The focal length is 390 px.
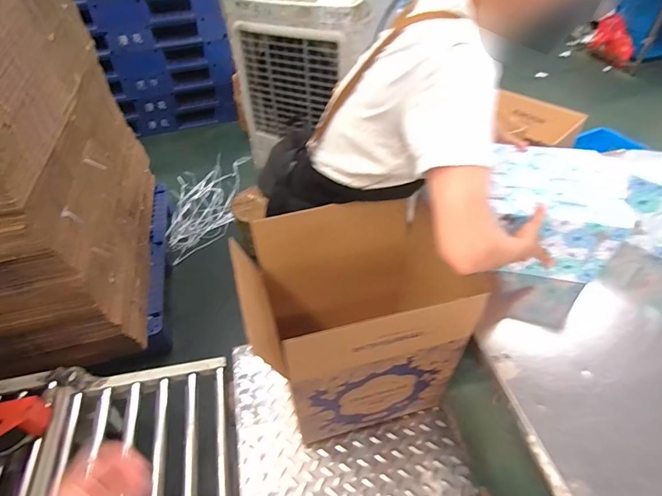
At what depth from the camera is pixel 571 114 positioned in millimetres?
1412

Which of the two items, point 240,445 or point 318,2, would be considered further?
point 318,2

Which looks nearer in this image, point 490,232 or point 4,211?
point 490,232

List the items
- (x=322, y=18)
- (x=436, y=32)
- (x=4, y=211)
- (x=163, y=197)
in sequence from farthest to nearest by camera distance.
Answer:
(x=163, y=197) → (x=322, y=18) → (x=4, y=211) → (x=436, y=32)

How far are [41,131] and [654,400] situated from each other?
1552mm

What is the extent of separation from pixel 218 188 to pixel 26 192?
5.434 feet

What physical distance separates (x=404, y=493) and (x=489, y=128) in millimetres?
768

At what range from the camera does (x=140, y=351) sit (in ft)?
5.011

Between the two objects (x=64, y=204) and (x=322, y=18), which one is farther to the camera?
(x=322, y=18)

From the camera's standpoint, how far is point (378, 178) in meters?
0.707

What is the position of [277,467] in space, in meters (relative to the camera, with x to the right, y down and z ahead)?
(-0.122, 0.497, 0.871)

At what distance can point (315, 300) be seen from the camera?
945 mm

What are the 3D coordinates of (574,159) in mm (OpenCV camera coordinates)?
(545, -199, 893)

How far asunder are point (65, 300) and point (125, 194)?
28.19 inches

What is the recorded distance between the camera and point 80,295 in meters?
1.183

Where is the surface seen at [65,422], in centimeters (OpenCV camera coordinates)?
(-68.9, 45.3, 97.2)

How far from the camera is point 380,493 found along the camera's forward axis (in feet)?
2.793

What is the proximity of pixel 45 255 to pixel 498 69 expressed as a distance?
115.9cm

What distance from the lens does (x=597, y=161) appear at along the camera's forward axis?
0.886 meters

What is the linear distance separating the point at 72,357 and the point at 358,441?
1.074 metres

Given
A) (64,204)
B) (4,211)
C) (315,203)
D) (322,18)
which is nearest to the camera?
(315,203)

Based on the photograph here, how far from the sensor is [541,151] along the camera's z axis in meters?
0.925

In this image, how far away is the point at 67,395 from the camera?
3.276 feet
